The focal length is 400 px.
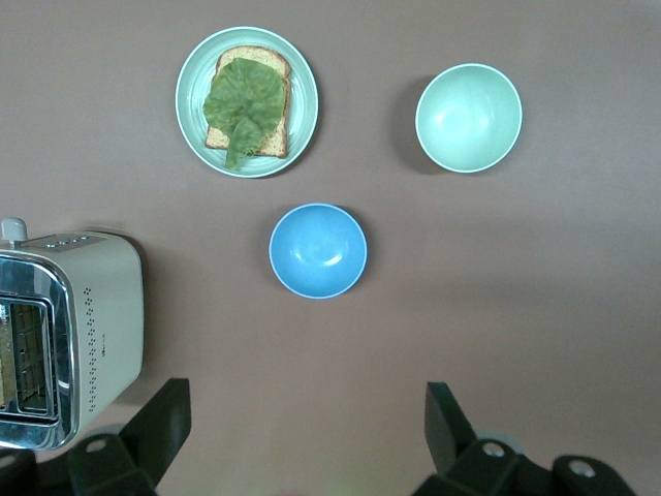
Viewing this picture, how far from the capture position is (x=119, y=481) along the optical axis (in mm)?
85

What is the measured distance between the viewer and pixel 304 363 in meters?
0.644

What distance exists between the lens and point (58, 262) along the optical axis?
0.461m

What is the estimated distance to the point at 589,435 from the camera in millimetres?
641

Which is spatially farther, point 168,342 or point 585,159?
point 168,342

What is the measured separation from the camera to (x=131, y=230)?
61.5 centimetres

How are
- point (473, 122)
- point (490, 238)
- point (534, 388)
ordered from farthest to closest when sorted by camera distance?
point (534, 388) → point (490, 238) → point (473, 122)

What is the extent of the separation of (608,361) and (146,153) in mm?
774

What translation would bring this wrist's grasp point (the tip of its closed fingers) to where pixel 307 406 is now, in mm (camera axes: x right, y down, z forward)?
(-33, 191, 493)

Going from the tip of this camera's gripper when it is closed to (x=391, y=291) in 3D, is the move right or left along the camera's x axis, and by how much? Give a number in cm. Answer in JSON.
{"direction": "right", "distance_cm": 10.0}

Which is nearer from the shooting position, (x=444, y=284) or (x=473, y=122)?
(x=473, y=122)

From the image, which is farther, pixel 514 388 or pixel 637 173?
pixel 514 388

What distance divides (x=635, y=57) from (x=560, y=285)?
1.070ft

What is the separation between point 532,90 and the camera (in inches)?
21.64

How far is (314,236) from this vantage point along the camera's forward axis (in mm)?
596

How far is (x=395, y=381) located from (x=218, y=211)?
0.385 m

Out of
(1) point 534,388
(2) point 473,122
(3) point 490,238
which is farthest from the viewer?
(1) point 534,388

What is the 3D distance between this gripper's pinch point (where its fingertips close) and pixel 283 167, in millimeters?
440

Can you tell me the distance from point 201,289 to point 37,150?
0.321m

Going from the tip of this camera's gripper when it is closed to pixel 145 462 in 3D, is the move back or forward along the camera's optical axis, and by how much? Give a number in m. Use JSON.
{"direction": "back", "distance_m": 0.048}

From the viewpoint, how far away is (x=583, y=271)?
59.3 cm

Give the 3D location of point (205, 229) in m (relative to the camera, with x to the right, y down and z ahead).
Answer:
(-0.197, -0.034, 0.611)

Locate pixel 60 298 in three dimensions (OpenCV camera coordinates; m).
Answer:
(-0.315, 0.053, 0.457)

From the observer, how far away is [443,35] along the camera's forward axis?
1.778ft

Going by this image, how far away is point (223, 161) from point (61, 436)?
0.414 metres

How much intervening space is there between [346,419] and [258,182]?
406mm

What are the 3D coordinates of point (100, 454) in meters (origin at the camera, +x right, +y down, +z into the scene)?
(-0.059, 0.051, 0.101)
